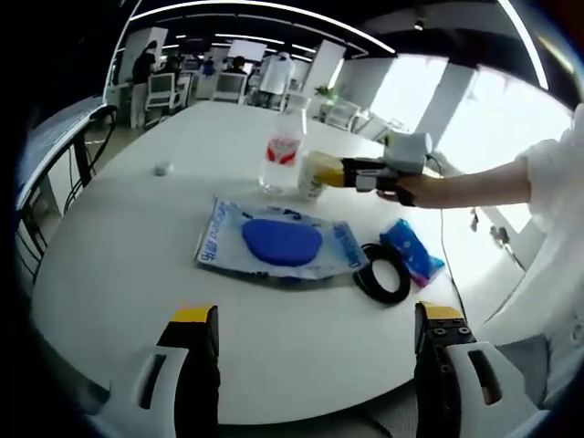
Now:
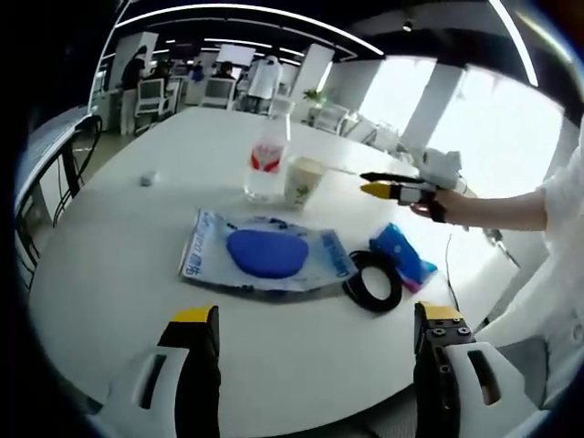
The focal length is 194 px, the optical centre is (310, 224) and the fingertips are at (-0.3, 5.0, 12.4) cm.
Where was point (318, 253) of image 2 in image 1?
[330, 243]
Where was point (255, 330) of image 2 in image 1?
[267, 316]
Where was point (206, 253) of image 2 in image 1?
[221, 241]
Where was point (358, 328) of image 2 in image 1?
[367, 318]
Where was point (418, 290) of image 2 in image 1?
[426, 285]
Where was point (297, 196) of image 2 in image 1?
[310, 189]
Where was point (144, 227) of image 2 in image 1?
[159, 215]
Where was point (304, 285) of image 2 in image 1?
[317, 273]
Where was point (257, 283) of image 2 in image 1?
[272, 270]
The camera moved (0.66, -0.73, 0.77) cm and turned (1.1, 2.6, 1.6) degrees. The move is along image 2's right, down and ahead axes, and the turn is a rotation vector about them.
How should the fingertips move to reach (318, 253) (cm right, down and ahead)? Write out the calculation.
Match in image 1: (330, 243)
Lens distortion: small
Corrected for the turn = (330, 243) rotated by (-1.1, -2.6, -1.6) degrees = (322, 246)
Disparity in y = 246 - 253 = -7 px, too small to triangulate
Estimated depth ≈ 26.9 cm
Right of the camera = (x - centre x) · depth / focal length = (318 - 310) · 26.9 / 194 = 1.1 cm
Down from the camera = (y - centre y) · depth / focal length = (253 - 224) · 26.9 / 194 = 4.0 cm
Offset = (right, down, depth) - fingertips = (1.1, 4.0, 26.9) - (-0.3, 5.0, 12.4) = (1.4, -1.0, 14.5) cm
Between the fingers? no
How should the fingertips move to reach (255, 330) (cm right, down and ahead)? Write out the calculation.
Match in image 1: (267, 316)
Lens distortion: too large to triangulate
Estimated depth ≈ 16.8 cm
Right of the camera ≈ -5.6 cm
Down from the camera ≈ 10.6 cm
Offset = (right, down, depth) - fingertips = (-5.6, 10.6, 16.8) - (-0.3, 5.0, 12.4) = (-5.3, 5.6, 4.4) cm
Between the fingers? no
